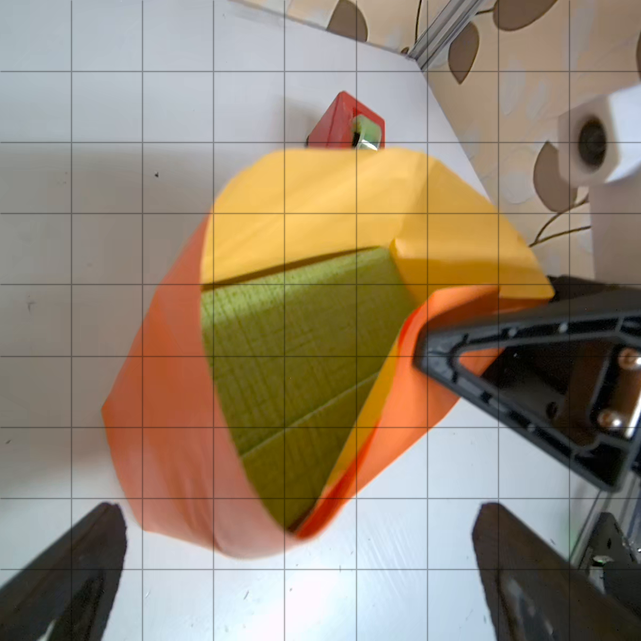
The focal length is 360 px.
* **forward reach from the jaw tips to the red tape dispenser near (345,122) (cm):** 32
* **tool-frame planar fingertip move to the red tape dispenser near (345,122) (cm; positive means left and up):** -5, 9
